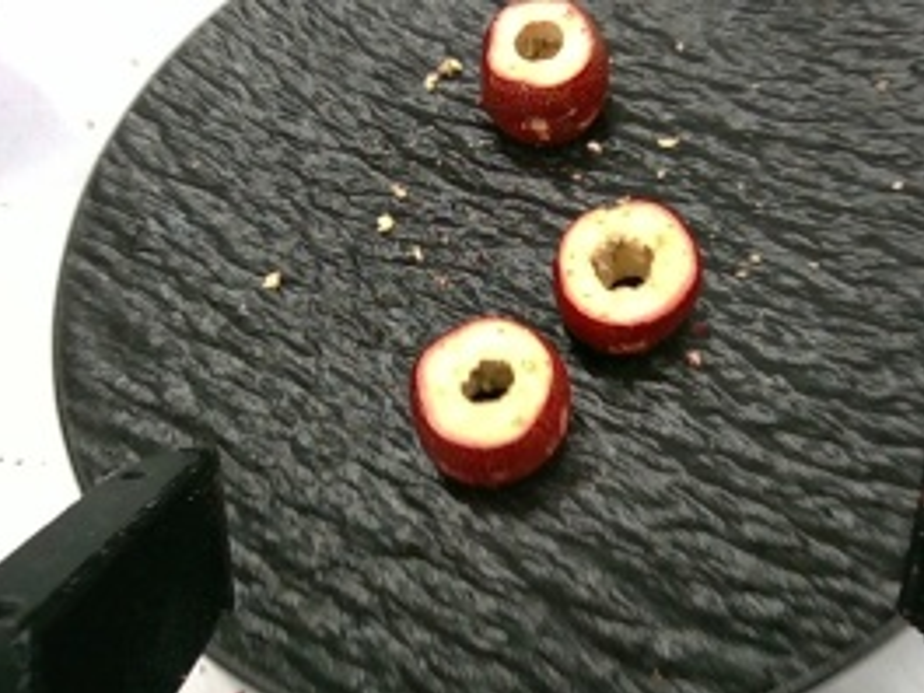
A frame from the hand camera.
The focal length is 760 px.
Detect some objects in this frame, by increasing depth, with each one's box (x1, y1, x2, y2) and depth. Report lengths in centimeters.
- red cored fruit: [410, 318, 570, 486]; 14.4 cm
- red cored fruit: [553, 200, 704, 354]; 15.5 cm
- red cored fruit: [483, 0, 609, 147]; 16.3 cm

